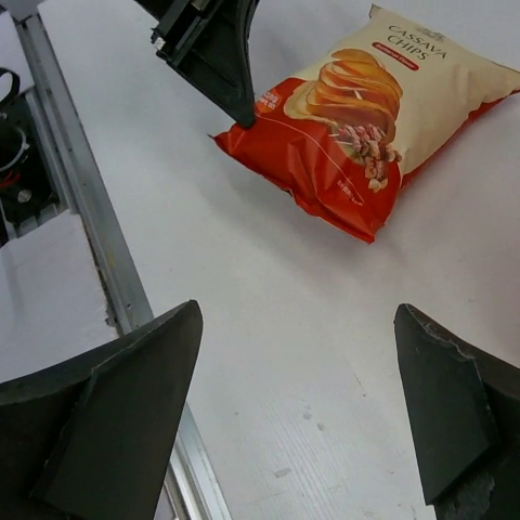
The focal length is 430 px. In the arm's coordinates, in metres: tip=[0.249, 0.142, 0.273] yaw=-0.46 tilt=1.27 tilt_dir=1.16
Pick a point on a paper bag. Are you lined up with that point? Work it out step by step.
Paper bag: pixel (348, 130)
Where the gripper would land if lowered straight down: (358, 387)
Error right in the image ≈ 0.007 m (as if seen from straight overhead; perspective puts the point's pixel left of the landing spot)
Error up in the image ≈ 0.195 m
Image right, in the arm's axes = (cos(yaw), sin(yaw)) = (cos(-0.46), sin(-0.46)) = (0.896, -0.444)
Image up, in the arm's axes = (-sin(yaw), cos(yaw)) = (0.444, 0.896)
Move = error right × image right + error up × image up = 0.007 × (0.896, -0.444) + 0.195 × (0.444, 0.896) = (0.093, 0.172) m
New position = tip + move = (0.249, 0.142) + (0.093, 0.172) = (0.342, 0.314) m
Distance to move = √(0.093² + 0.172²) = 0.196 m
Lined up (within 0.02 m)? 0.196 ≥ 0.02, so no
